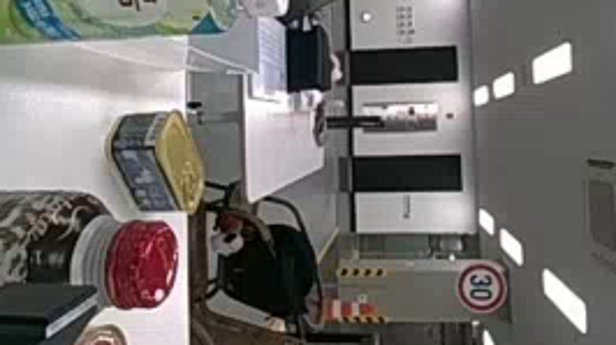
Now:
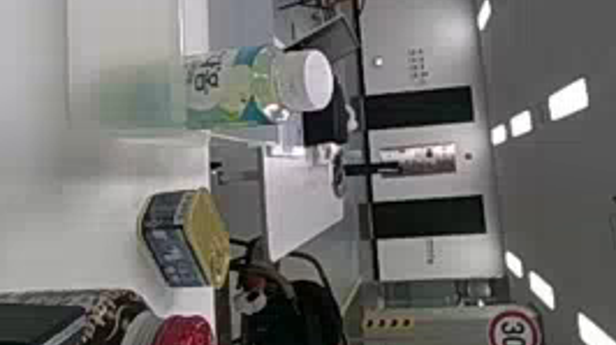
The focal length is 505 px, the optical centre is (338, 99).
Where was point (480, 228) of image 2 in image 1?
[457, 186]
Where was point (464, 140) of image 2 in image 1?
[446, 99]
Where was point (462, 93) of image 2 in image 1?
[447, 53]
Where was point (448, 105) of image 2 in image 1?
[433, 64]
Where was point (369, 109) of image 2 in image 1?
[354, 65]
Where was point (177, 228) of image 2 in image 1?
[148, 149]
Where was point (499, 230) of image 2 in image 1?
[474, 189]
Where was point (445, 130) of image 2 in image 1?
[429, 89]
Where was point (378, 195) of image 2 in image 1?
[359, 149]
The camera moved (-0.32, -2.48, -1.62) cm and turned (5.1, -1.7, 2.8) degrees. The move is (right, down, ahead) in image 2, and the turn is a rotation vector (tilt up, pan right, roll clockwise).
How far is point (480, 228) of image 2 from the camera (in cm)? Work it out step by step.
Match in image 1: (457, 186)
Lens distortion: small
Without the rotation = (457, 186) rotated by (-5.1, 1.7, -2.8) degrees = (481, 227)
Parallax in x = 481 - 480 = 1 px, too small to triangulate
Estimated depth ~ 710.7 cm
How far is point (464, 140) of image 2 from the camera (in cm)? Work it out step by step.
Match in image 1: (446, 99)
Lens distortion: small
Without the rotation = (446, 99) rotated by (-5.1, 1.7, -2.8) degrees = (463, 138)
Parallax in y = 138 - 140 = -2 px, too small to triangulate
Estimated depth ~ 716.4 cm
